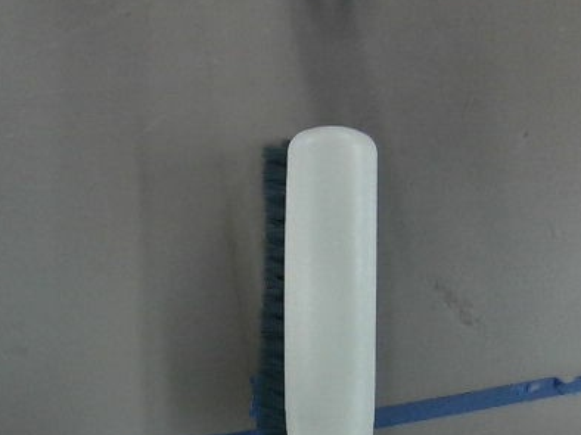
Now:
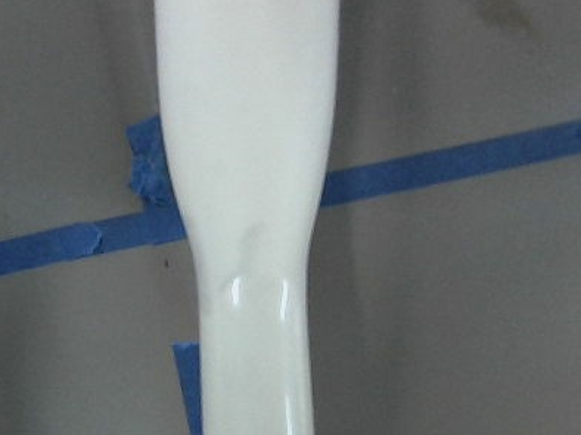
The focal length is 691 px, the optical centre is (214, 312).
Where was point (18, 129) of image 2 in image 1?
[185, 375]
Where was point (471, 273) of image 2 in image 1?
out of view
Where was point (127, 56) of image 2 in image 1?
[255, 336]
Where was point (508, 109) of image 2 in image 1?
[474, 375]
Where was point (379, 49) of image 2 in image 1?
[401, 338]
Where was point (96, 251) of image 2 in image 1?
out of view
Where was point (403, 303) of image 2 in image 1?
out of view
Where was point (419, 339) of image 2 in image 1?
out of view
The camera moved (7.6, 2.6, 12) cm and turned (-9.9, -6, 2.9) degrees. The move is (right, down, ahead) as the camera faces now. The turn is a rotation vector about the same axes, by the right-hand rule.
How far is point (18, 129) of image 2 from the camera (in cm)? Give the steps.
Match in image 1: (185, 375)
Lens distortion: small
With the camera's turn undone = (185, 375) rotated by (9.9, 6, -2.9) degrees = (258, 255)
Parallax in x = 258 − 18 = 240 px
Pixels from centre = 258 − 214 = 44 px
Depth = (focal length × move right − pixels from centre × move ahead) ÷ parallax = (691 × 7.6 − 44 × 12) ÷ 240 = (5251.6 − 528) ÷ 240 = 4723.6 ÷ 240 = 19.7 cm
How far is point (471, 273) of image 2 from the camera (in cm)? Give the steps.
Match in image 1: out of view, so can't triangulate
Estimated depth ≈ 20.5 cm
